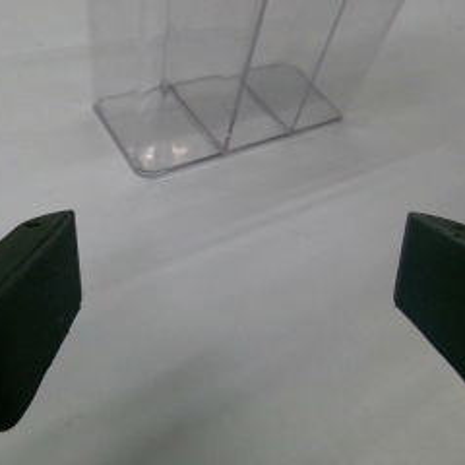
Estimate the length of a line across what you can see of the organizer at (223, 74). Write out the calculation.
Actual size ≈ 13.1 cm
Edges: (93, 88), (355, 88)
Apparent size = 355 - 93 = 262 px
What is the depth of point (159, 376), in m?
0.13
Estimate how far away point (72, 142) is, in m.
0.19
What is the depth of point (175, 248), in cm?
16.4
